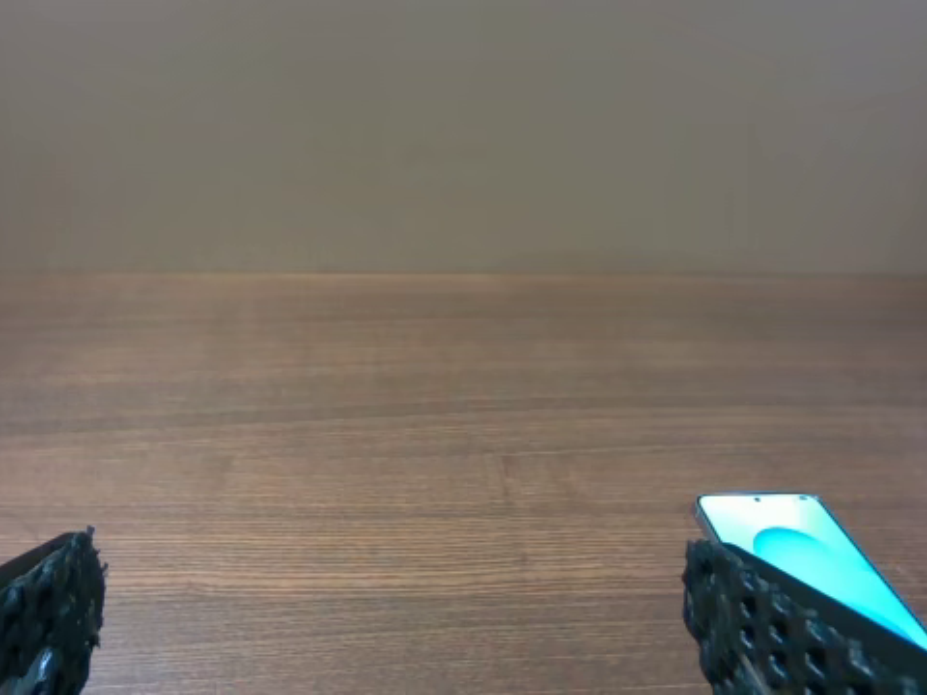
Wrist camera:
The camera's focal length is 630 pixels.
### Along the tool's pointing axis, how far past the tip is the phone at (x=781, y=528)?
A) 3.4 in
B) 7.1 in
B

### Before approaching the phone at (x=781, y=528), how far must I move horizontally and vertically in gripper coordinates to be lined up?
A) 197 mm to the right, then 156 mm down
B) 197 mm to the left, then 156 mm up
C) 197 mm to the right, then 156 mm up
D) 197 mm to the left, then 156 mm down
A

